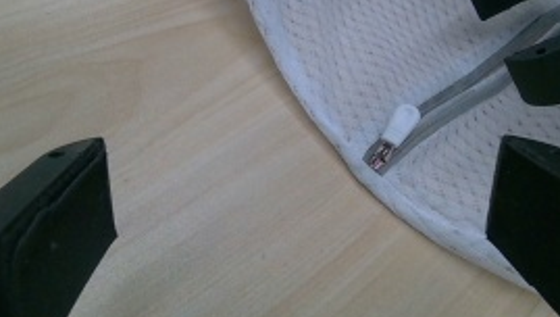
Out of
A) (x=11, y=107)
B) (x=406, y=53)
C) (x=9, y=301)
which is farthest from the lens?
(x=406, y=53)

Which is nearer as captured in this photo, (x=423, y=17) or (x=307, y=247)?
(x=307, y=247)

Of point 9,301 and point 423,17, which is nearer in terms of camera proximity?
point 9,301

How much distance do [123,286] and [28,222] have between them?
88mm

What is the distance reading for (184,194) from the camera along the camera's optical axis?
0.164 m

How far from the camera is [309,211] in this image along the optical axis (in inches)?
6.91

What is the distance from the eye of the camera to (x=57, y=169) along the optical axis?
7.7 centimetres

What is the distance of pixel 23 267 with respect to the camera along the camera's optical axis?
6.3cm

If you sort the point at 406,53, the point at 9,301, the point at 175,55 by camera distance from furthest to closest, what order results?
1. the point at 406,53
2. the point at 175,55
3. the point at 9,301

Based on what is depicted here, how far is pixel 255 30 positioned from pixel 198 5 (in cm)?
2.8

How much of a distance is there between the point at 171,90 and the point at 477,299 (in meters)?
0.144

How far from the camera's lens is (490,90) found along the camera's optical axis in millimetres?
222

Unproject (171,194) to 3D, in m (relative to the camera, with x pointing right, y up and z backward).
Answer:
(-0.039, -0.013, -0.163)

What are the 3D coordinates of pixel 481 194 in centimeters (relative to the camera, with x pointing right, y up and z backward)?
(8.6, -1.5, -19.8)

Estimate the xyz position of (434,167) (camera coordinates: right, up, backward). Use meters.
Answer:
(0.066, -0.004, -0.198)

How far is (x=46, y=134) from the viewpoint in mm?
159

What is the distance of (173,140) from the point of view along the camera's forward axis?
0.563 ft

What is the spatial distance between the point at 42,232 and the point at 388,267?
0.135 m

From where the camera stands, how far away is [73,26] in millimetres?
179

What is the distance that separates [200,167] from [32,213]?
0.104 metres

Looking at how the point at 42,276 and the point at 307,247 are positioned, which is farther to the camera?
the point at 307,247

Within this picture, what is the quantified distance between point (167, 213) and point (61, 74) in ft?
0.229

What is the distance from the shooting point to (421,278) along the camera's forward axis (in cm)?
17.7
